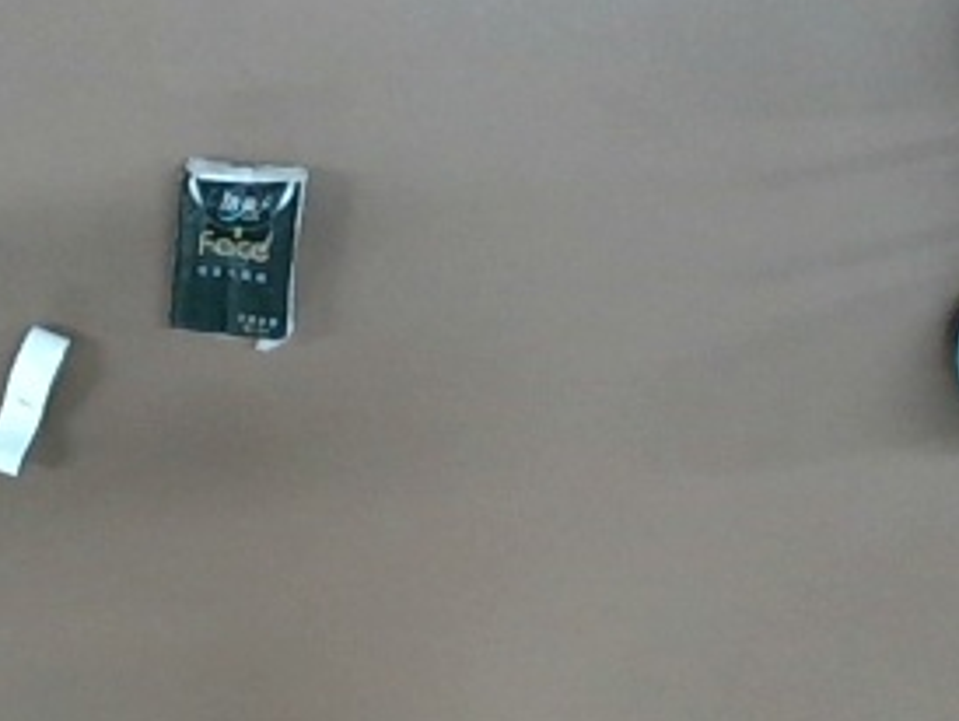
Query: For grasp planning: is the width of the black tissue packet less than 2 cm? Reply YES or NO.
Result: NO
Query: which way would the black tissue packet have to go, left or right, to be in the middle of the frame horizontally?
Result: right
